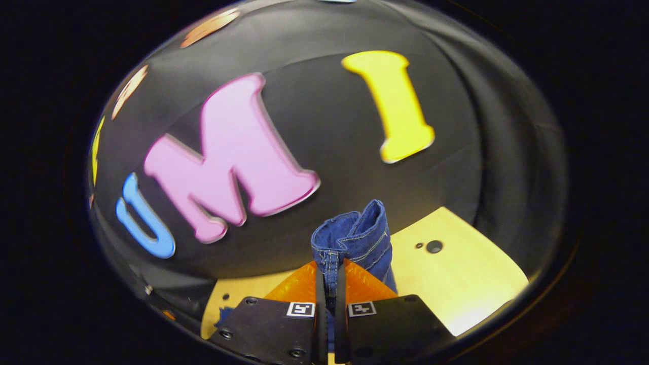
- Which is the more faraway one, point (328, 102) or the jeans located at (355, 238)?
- point (328, 102)
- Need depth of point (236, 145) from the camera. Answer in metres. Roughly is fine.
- 0.27 m
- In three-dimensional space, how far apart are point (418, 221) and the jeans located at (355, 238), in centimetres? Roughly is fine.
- 42 cm
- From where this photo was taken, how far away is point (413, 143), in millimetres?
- 321 mm
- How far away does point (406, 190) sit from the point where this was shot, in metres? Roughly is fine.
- 0.38 m
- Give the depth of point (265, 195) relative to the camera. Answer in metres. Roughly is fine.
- 0.32 m
